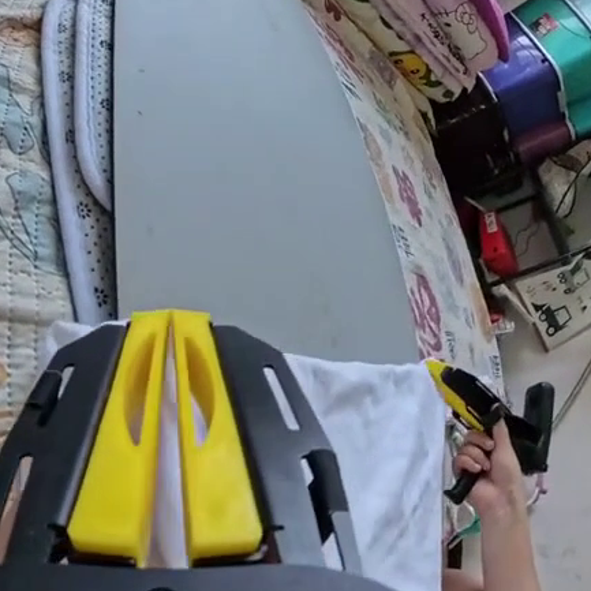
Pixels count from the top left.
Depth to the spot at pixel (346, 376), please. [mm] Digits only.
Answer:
349
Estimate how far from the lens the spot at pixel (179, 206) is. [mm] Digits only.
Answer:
259
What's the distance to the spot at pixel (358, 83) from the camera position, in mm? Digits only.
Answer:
910
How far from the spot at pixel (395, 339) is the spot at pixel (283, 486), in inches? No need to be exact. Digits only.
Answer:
18
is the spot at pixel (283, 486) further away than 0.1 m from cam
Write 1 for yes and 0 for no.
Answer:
0
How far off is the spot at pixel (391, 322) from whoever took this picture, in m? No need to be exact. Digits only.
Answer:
0.52
